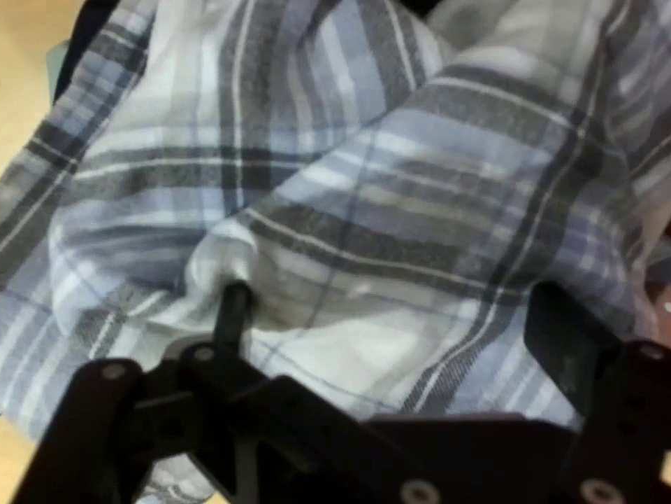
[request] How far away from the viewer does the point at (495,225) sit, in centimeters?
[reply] 15.1 centimeters
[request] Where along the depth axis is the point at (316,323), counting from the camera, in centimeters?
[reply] 15.3 centimeters
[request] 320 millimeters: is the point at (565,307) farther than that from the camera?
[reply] Nope
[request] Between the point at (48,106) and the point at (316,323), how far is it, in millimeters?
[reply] 256 millimeters
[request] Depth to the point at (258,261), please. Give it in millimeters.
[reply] 147 millimeters
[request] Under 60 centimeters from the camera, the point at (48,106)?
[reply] Yep
